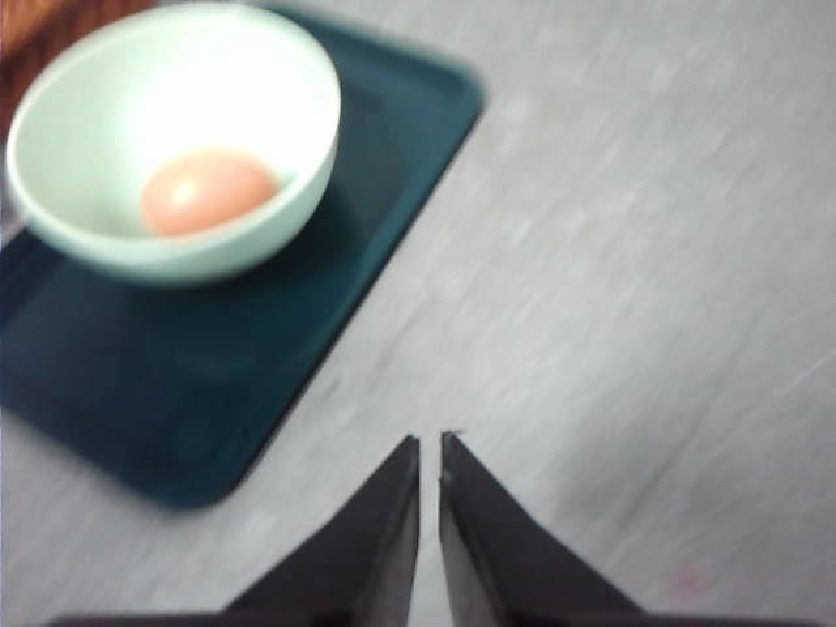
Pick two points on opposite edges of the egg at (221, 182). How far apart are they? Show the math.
True size ≈ 6.2 cm
Edges: (141, 209), (265, 168)
Size in pixels = √((265 - 141)² + (209 - 168)²) = 131 px
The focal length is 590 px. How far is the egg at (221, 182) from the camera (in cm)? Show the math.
Distance from the camera = focal length × true size / size in pixels = 590 × 6.2 / 131 = 27.9 cm
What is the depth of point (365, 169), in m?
0.326
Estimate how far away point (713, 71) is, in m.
0.377
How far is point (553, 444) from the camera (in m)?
0.255
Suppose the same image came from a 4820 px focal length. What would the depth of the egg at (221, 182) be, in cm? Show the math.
Distance from the camera = focal length × true size / size in pixels = 4820 × 6.2 / 131 = 228.1 cm
